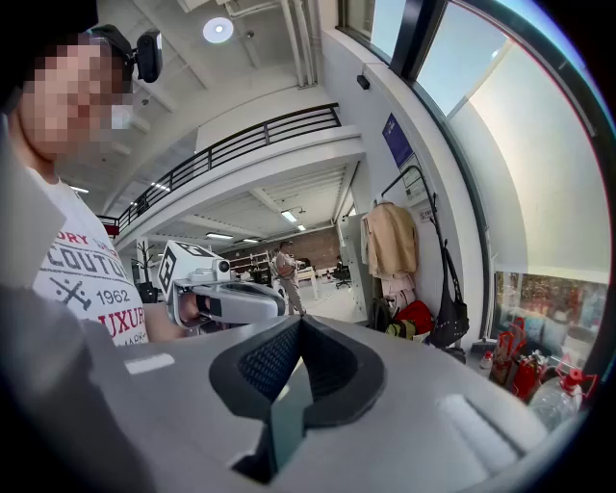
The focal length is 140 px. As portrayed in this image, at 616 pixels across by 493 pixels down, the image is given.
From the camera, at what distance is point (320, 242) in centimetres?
610.5

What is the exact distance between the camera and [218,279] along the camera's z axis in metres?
0.19

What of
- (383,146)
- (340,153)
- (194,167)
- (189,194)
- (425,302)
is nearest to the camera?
(425,302)

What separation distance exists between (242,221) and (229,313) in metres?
5.21

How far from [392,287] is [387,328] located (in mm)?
453

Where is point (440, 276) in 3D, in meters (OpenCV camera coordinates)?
(1.151, 0.273, 0.977)

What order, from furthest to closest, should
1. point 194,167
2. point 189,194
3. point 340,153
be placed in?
point 194,167 → point 189,194 → point 340,153

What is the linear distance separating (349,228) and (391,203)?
1.12 metres

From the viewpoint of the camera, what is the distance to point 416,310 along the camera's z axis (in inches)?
43.53

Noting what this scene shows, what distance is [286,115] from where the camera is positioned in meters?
2.26

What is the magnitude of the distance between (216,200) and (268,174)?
3.687 ft

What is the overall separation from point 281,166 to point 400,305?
2397mm

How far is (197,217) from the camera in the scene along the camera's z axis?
341.4 cm

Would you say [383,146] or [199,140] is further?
[199,140]

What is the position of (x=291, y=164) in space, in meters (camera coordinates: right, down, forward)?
(-0.230, -1.216, 2.014)

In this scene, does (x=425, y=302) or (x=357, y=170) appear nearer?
(x=425, y=302)

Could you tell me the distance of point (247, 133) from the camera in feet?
7.77

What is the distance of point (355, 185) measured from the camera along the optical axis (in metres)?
2.89

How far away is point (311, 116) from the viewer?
2216 millimetres

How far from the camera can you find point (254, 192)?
265.2 cm

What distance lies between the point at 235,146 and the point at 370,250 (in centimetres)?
304.6

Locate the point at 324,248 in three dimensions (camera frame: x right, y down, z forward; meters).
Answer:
(0.768, 0.158, 6.056)
